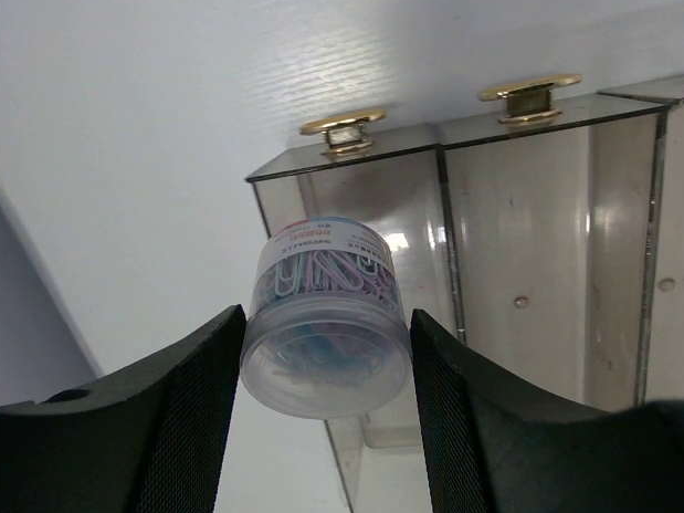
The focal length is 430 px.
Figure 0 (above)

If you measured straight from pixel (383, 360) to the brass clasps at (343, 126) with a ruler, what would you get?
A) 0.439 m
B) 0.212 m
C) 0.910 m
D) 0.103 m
D) 0.103 m
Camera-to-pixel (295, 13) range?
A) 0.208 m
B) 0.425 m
A) 0.208 m
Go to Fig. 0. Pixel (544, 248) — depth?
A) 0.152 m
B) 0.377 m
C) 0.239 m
C) 0.239 m
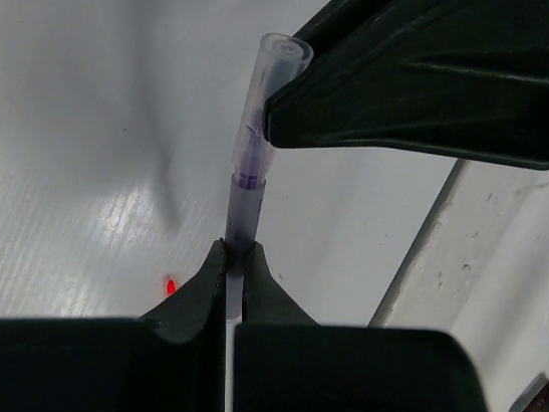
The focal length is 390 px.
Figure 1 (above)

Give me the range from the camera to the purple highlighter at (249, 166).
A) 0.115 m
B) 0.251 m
A) 0.115 m
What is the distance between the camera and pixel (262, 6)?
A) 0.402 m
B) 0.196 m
B) 0.196 m
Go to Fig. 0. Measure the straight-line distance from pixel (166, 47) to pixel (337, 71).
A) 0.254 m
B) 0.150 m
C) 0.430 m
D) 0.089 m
D) 0.089 m
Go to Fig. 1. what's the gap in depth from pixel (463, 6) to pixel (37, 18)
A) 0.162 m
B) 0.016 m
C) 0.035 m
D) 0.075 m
D) 0.075 m
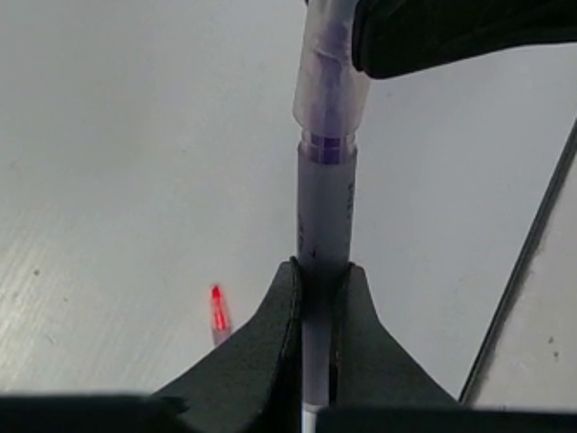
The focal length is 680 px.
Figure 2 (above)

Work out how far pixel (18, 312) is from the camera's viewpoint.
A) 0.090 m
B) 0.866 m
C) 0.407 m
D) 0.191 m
C) 0.407 m
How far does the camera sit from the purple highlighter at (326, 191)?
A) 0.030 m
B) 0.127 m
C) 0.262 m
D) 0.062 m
B) 0.127 m
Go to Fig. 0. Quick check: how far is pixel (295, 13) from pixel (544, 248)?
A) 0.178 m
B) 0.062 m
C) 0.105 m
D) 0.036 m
A) 0.178 m
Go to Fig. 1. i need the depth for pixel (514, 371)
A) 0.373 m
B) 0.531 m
B) 0.531 m
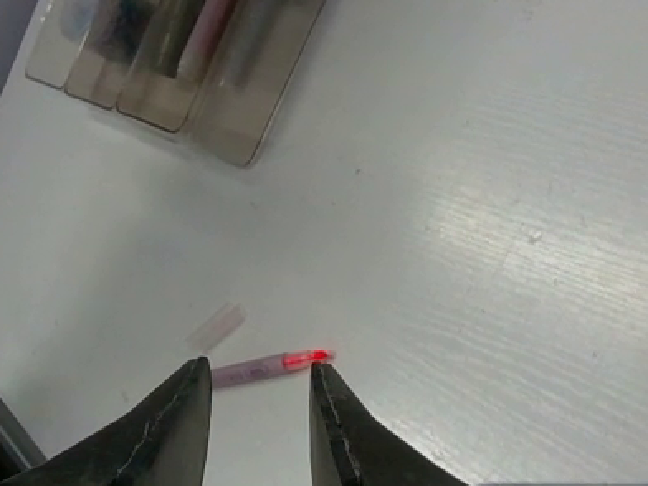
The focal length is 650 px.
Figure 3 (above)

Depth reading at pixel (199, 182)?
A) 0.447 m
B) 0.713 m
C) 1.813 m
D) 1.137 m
A) 0.447 m
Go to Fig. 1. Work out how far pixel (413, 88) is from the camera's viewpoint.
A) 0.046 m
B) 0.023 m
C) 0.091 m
C) 0.091 m
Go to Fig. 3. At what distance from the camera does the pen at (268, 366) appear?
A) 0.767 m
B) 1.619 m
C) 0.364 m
C) 0.364 m
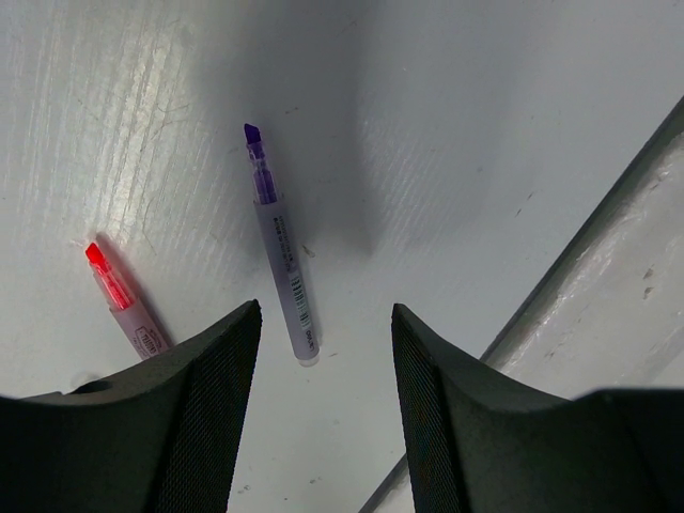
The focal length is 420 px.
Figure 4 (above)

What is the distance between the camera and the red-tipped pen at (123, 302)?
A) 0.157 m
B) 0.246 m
A) 0.157 m
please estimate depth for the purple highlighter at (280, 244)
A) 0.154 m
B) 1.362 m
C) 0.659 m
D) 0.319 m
A) 0.154 m
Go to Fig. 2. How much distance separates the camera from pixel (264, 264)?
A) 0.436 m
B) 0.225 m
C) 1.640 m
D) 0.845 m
A) 0.436 m
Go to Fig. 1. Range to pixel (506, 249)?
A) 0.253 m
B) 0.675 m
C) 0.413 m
C) 0.413 m
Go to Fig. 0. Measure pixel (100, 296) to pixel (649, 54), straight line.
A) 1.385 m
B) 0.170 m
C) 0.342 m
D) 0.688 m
C) 0.342 m
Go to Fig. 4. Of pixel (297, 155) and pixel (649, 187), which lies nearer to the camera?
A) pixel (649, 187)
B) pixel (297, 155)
B) pixel (297, 155)
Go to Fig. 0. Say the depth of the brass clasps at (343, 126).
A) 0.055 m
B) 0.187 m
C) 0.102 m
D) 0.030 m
B) 0.187 m
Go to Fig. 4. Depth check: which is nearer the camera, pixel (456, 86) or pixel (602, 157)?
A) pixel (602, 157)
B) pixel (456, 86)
B) pixel (456, 86)
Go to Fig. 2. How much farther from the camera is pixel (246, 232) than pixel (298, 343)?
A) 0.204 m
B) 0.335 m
B) 0.335 m
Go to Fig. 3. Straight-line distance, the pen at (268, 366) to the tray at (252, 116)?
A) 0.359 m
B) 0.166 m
B) 0.166 m
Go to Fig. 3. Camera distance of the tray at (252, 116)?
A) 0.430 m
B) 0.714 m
A) 0.430 m
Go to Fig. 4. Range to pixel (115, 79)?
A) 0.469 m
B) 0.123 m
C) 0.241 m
B) 0.123 m
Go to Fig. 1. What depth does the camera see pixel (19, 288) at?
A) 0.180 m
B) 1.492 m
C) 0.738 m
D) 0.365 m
A) 0.180 m
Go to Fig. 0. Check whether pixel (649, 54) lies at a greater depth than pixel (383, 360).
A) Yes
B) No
A) Yes
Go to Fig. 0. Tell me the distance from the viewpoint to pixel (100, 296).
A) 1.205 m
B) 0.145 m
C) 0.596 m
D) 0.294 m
D) 0.294 m
